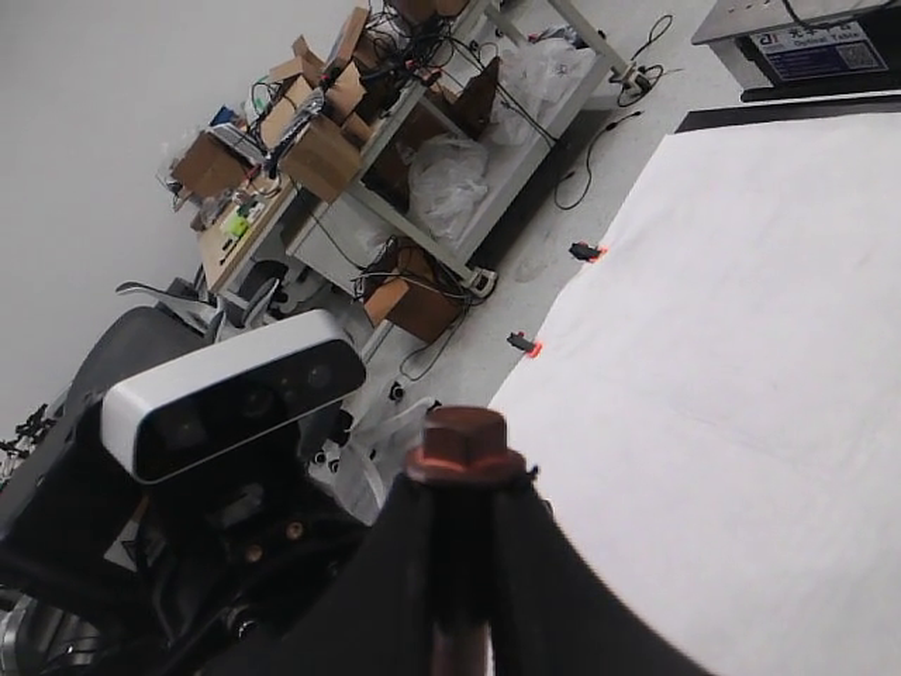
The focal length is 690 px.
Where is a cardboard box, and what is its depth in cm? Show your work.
Pixel: (320, 161)
Endpoints: (297, 139), (351, 179)
Size in the image = sqrt((351 - 297)^2 + (179 - 139)^2) = 67 px
Physical size: about 19.0 cm
Depth = focal length * physical size / size in the image = 690 * 19.0 / 67 = 195.7 cm
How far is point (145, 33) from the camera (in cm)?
331.7
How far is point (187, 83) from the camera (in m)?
3.434
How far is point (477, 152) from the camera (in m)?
2.519
